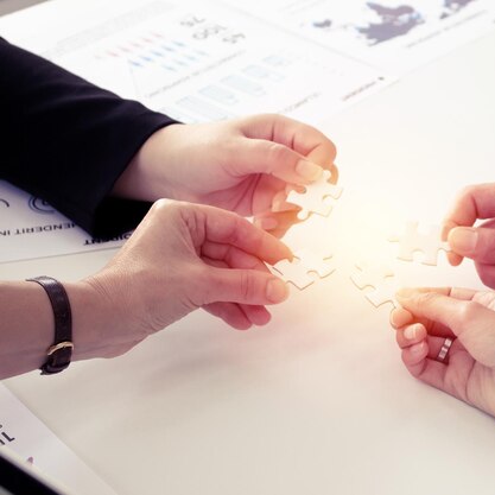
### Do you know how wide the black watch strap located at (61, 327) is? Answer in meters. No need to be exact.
0.01 m

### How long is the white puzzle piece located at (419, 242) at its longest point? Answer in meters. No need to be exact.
0.04 m

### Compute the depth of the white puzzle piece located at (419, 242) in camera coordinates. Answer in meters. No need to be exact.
0.84 m

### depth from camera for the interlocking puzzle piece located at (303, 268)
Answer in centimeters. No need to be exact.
84 cm

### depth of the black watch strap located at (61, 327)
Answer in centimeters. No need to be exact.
75 cm

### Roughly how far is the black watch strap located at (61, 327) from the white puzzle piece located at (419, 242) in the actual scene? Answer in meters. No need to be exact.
0.25 m

